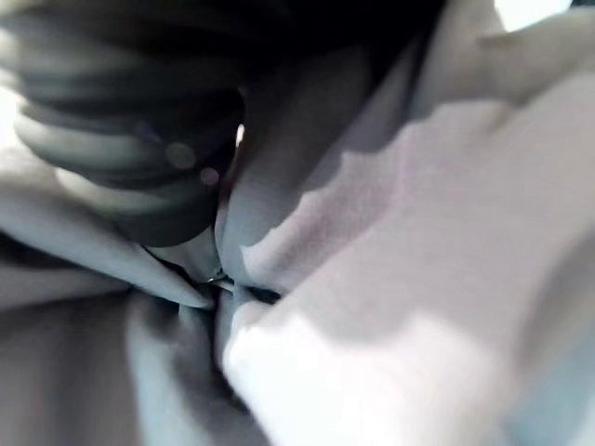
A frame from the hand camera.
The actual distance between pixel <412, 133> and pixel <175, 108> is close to forty-nine millimetres.
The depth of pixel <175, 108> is sixty-one millimetres.
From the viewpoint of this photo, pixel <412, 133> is sixty millimetres away.
